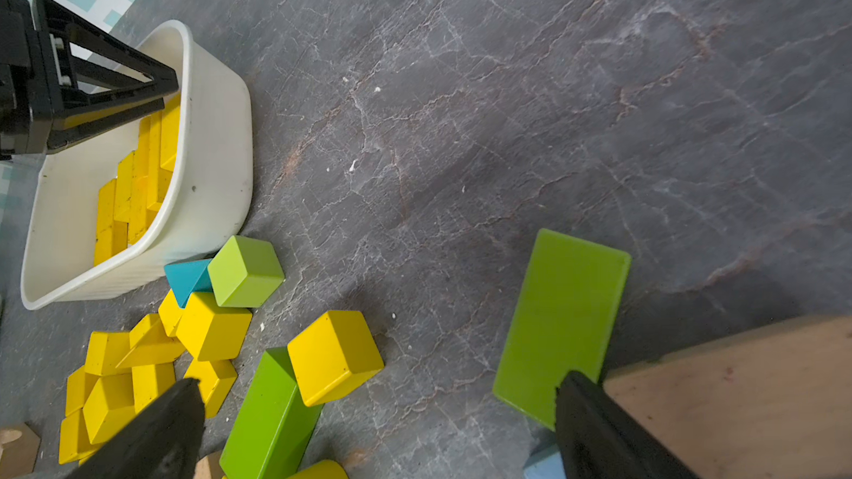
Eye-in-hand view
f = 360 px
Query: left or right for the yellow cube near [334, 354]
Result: Left.
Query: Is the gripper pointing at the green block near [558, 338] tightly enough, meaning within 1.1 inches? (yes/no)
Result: No.
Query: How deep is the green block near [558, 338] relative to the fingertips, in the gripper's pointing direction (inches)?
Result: Roughly 1.0 inches.
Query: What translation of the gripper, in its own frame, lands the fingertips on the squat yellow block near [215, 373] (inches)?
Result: Left: 4.0 inches, then down: 4.1 inches, then forward: 3.8 inches.
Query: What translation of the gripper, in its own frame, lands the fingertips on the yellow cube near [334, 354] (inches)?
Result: Left: 0.8 inches, then down: 1.8 inches, then forward: 2.2 inches.
